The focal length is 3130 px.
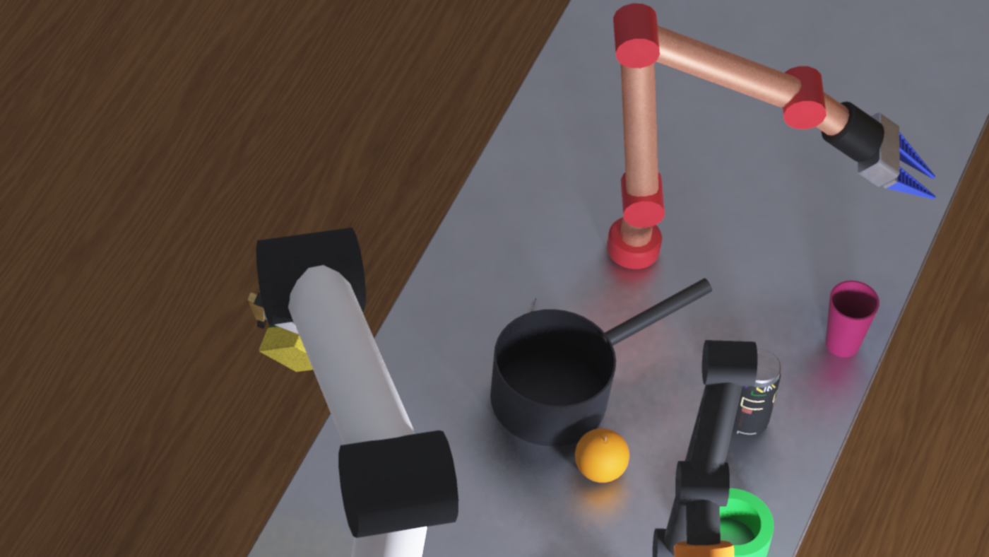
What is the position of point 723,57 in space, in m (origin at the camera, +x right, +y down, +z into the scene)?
(0.311, -0.300, 4.251)

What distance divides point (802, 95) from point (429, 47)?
69.20 inches

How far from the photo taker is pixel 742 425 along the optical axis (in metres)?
4.357

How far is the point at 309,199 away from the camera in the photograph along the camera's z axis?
570.4cm

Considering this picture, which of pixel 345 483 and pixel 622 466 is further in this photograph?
pixel 622 466

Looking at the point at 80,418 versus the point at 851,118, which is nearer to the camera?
the point at 851,118

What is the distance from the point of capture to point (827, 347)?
14.722ft

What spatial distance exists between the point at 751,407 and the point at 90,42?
6.665 ft

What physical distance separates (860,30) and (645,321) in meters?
0.776

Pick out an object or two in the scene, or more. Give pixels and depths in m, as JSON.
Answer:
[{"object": "pot", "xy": [564, 369], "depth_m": 4.422}]

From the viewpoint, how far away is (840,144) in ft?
14.323

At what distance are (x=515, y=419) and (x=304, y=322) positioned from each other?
715mm

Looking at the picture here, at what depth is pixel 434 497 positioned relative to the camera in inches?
135.29

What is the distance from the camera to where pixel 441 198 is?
5.730 m

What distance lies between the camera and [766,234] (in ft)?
15.130

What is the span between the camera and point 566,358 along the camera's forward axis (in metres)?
4.435

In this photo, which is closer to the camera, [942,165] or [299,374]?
[942,165]

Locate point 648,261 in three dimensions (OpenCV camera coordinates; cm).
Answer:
(22.3, -2.5, 454.0)
